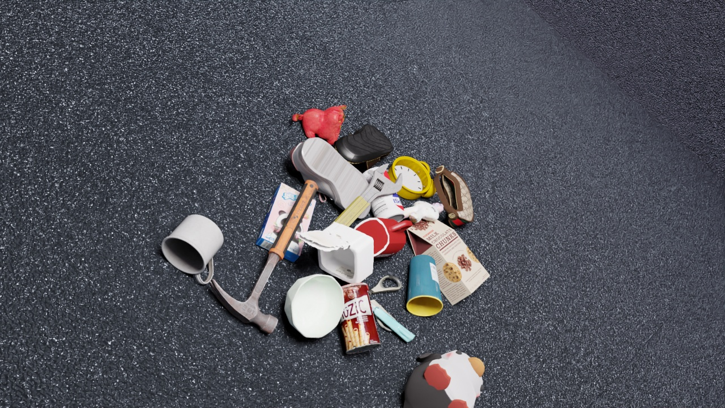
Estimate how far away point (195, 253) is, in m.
0.876
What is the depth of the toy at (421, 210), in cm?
125.6
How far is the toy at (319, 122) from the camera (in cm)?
125.1
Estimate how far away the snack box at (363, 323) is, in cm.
100.4
